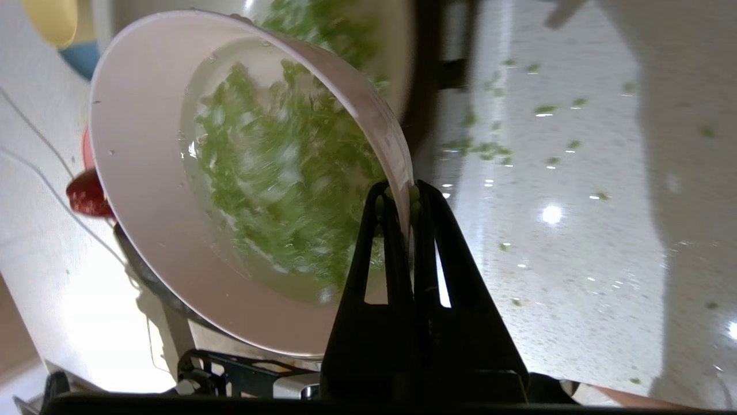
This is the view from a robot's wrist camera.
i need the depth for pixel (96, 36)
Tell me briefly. Roughly 47.4cm from the viewpoint.
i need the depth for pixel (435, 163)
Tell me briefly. Roughly 37.2cm from the viewpoint.
